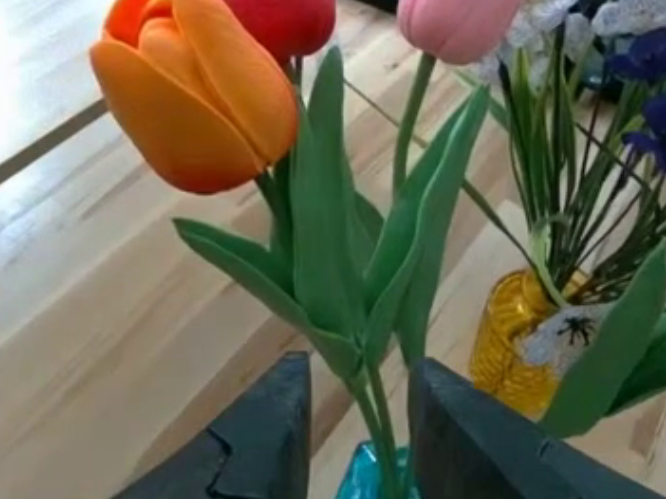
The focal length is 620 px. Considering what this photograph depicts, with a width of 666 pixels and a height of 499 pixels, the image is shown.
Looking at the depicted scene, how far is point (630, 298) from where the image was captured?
0.17m

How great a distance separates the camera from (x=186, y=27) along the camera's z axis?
11.4cm

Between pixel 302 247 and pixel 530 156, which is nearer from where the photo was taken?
pixel 302 247

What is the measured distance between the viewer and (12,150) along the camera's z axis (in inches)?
13.19

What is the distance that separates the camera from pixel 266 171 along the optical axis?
0.15 metres

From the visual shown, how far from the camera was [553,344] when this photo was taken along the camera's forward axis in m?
0.19

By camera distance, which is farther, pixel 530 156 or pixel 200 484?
pixel 530 156

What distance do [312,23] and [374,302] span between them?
89mm

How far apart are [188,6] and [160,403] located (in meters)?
0.34

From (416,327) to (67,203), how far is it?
38.9cm

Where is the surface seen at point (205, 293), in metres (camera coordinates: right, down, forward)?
(-0.097, 0.033, 0.461)

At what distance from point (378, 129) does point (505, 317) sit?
0.28 metres

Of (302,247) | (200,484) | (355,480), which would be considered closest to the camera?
(200,484)

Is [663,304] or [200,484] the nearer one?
[200,484]

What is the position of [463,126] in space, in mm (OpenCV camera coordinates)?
(42, -39, 200)

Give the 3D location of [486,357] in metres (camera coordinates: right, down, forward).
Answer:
(0.099, 0.070, 0.399)

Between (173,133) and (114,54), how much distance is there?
1.8 cm

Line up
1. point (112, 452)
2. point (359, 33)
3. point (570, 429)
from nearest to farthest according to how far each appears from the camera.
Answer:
point (570, 429)
point (112, 452)
point (359, 33)

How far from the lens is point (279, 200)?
159mm

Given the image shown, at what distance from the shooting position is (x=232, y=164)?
0.421 feet

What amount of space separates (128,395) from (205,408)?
0.05m

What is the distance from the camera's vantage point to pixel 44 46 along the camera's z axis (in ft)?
1.31

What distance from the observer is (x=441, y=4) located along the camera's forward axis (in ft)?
0.56
